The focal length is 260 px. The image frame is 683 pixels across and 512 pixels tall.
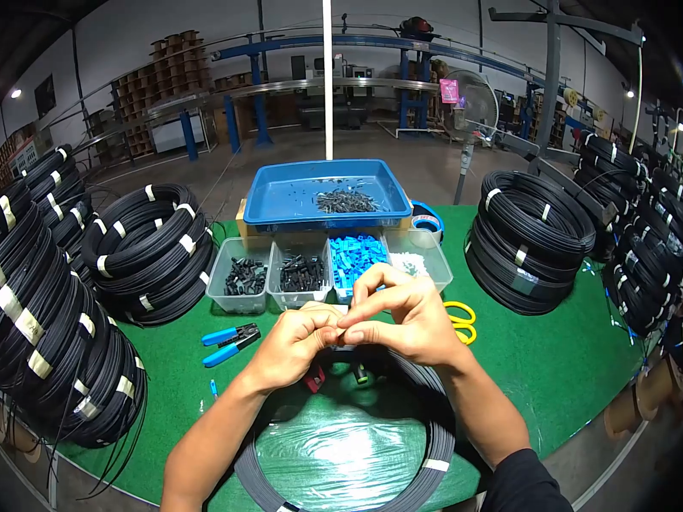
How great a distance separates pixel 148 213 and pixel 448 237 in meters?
0.794

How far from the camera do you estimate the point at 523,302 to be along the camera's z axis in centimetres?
45.6

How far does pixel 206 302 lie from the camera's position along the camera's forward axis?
0.499 meters

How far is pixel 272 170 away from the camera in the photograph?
0.686m

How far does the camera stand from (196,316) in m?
0.478

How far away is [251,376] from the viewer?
233 millimetres

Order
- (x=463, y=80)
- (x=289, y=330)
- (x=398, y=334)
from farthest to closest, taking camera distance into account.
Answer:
(x=463, y=80)
(x=289, y=330)
(x=398, y=334)

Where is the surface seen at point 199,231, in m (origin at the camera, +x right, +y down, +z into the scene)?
(-0.294, -0.052, 0.490)

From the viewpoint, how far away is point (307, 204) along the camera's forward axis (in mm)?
605

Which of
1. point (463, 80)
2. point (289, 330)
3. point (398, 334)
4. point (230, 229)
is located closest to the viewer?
point (398, 334)

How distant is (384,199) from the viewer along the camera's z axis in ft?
2.080

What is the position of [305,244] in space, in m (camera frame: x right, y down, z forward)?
(-0.079, -0.025, 0.577)

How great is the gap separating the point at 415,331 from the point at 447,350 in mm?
38

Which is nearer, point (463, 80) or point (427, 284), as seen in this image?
point (427, 284)

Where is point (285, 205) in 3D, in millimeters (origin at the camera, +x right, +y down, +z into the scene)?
(-129, -118, 600)

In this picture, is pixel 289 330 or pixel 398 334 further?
pixel 289 330

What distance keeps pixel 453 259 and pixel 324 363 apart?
1.353 ft

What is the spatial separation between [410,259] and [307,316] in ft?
1.291

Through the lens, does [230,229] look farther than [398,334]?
Yes

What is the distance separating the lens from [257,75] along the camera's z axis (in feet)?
10.432

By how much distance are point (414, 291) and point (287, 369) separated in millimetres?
141

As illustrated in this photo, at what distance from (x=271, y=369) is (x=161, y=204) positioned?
0.547 m

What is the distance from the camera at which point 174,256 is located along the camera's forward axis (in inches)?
16.81
